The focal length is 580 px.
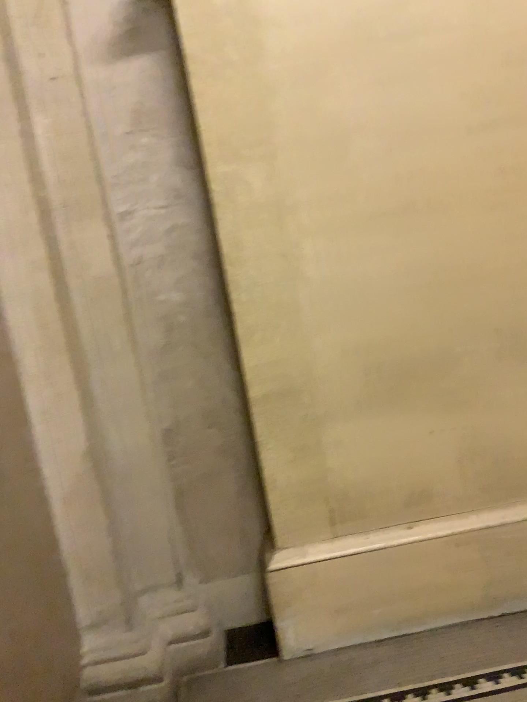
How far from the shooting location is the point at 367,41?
2025mm

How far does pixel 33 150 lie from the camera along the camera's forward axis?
203 cm

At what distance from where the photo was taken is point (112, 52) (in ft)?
7.17

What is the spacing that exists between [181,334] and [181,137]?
2.50 feet

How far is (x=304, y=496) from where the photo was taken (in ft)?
7.11

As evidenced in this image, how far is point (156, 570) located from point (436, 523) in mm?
1097

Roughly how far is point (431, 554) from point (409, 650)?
34 centimetres

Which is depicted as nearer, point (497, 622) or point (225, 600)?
point (497, 622)

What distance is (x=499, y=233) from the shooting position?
213 cm

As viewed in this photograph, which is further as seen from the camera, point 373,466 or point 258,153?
point 373,466

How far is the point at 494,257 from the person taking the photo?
2141 mm

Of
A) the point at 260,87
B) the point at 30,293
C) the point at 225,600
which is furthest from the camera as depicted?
the point at 225,600

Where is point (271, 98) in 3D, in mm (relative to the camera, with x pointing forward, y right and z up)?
(2020, 33, 846)

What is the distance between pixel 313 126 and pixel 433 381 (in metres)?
1.02

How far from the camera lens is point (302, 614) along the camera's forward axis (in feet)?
7.07

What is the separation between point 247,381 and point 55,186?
38.0 inches

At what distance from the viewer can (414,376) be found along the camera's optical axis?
7.09ft

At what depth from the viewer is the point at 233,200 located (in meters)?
2.04

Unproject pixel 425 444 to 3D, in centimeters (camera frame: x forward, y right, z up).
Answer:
(219, 61, -38)

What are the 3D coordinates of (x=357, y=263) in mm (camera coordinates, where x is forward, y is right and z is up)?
(2104, 341, 288)

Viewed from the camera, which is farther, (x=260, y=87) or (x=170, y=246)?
(x=170, y=246)

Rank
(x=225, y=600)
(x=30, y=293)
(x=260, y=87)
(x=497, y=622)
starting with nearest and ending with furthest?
(x=30, y=293), (x=260, y=87), (x=497, y=622), (x=225, y=600)

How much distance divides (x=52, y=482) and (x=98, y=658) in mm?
625
